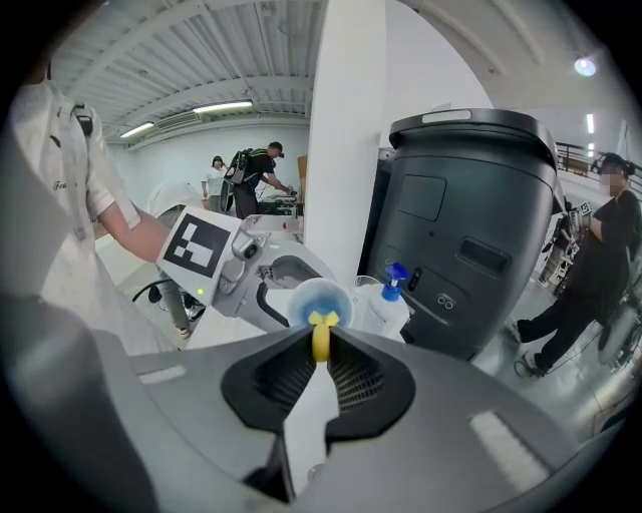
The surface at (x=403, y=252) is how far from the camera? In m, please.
~0.475 m
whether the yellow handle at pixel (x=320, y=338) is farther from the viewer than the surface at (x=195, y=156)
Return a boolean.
false
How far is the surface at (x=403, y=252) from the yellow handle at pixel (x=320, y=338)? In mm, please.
~471 mm
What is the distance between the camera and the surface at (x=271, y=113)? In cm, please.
~267.1 cm
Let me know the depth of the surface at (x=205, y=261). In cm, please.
~12.1 cm
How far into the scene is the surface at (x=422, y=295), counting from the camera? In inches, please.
~16.2 in
